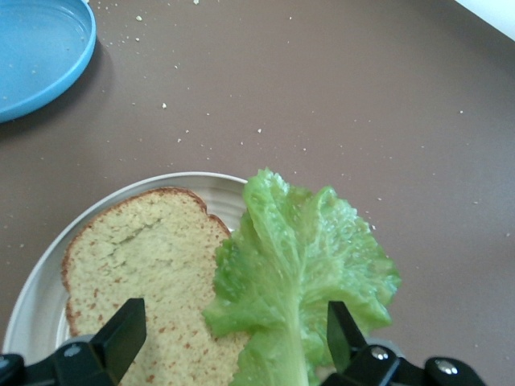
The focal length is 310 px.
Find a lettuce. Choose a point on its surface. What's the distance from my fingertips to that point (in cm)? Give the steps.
Where the fingertips would meet: pixel (239, 307), depth ≈ 16.4 cm
Lettuce: pixel (301, 252), depth ≈ 18.2 cm
Ahead = object depth − fingertip depth = 18.2 − 16.4 = 1.8 cm
Right of the fingertips ≈ 3.5 cm
Down from the fingertips ≈ -2.6 cm
Total distance = √(ahead² + right² + down²) = √(1.8² + 3.5² + (-2.6)²) = 4.7 cm
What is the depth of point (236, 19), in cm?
35.8
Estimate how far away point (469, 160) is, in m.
0.279
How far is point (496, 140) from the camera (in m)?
0.291
